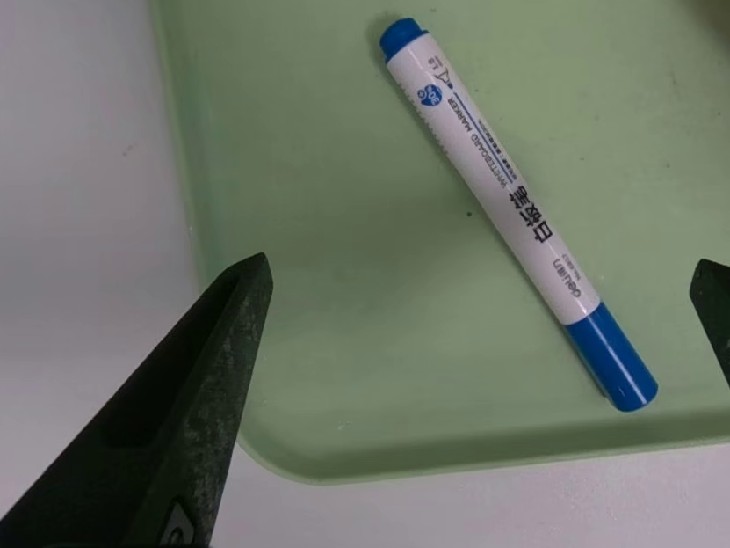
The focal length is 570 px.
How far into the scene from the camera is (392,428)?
20.4 cm

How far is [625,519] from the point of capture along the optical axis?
20.5 cm

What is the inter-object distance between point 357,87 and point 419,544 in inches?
6.59

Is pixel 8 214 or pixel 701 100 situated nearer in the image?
pixel 701 100

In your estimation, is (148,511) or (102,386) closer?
(148,511)

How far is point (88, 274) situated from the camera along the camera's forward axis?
204 mm

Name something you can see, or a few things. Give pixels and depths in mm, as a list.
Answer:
- white marker [503, 203]: 172 mm

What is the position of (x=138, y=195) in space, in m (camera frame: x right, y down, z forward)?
(-0.074, -0.026, 0.198)

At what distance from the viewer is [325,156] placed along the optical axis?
0.19 m

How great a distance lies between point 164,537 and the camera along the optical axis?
2.90 inches

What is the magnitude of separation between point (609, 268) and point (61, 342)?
192 millimetres

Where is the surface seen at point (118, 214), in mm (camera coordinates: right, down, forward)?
(-81, -20, 200)

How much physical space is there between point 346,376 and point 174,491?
0.13m

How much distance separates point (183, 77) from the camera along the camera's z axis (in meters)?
0.19

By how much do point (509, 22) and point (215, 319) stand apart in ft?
0.45

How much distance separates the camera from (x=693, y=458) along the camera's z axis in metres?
0.20

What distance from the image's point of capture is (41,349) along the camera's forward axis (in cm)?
21.0
